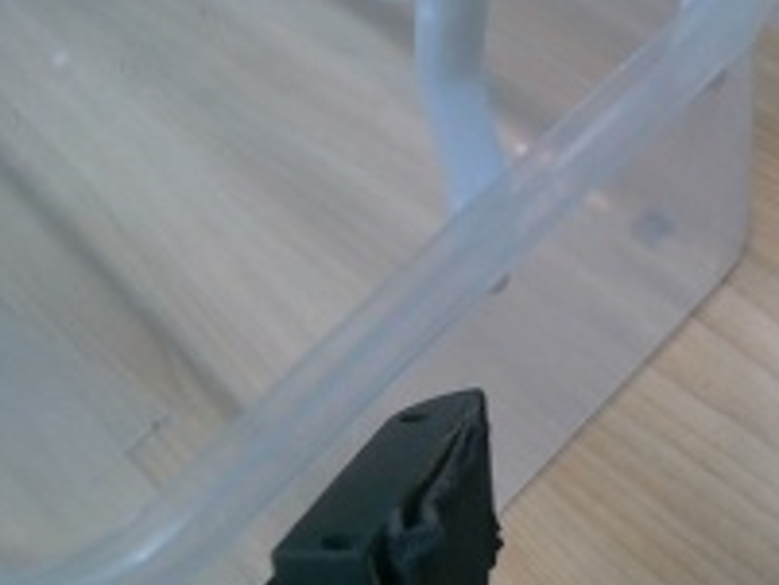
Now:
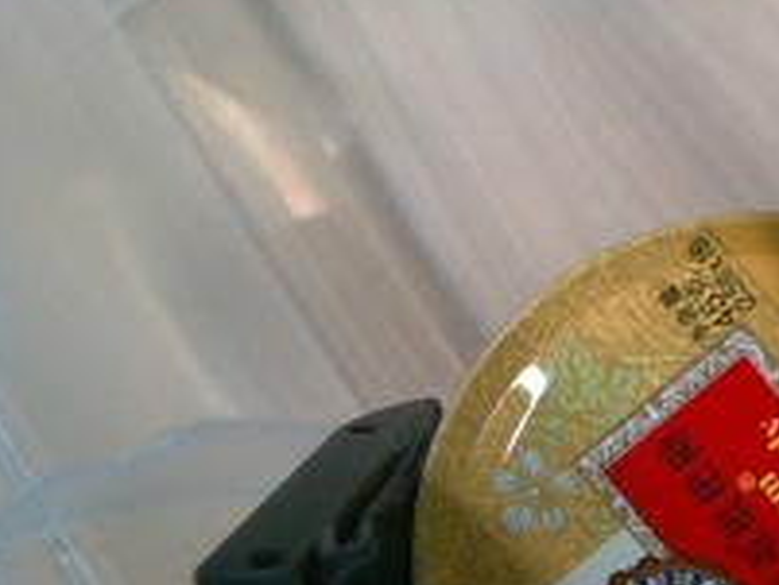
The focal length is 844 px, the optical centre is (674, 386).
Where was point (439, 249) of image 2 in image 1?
[148, 302]
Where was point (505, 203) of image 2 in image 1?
[193, 264]
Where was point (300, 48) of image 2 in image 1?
[51, 208]
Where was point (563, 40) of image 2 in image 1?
[229, 165]
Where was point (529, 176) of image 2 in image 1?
[209, 245]
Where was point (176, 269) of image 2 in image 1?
out of view
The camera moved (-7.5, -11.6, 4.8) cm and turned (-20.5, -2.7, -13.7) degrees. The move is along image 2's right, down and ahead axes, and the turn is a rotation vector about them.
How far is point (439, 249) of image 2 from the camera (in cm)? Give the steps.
Match in image 1: (148, 302)
Lens distortion: small
With the camera's turn undone = (148, 302) rotated by (20.5, 2.7, 13.7) degrees = (211, -157)
Disparity in y = -157 - 249 = -406 px
Pixels from centre = -157 - 386 = -543 px
Depth = (focal length * move down - pixels from centre * move ahead) / disparity = (844 * (-11.6) - (-543) * 4.8) / (-406) = (-9790.4 - (-2606.4)) / (-406) = -7184 / (-406) = 17.7 cm
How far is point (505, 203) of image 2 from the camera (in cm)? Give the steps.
Match in image 1: (193, 264)
Lens distortion: small
With the camera's turn undone = (193, 264) rotated by (20.5, 2.7, 13.7) degrees = (262, -194)
Disparity in y = -194 - 203 = -397 px
Pixels from centre = -194 - 386 = -580 px
Depth = (focal length * move down - pixels from centre * move ahead) / disparity = (844 * (-11.6) - (-580) * 4.8) / (-397) = (-9790.4 - (-2784)) / (-397) = -7006.4 / (-397) = 17.6 cm
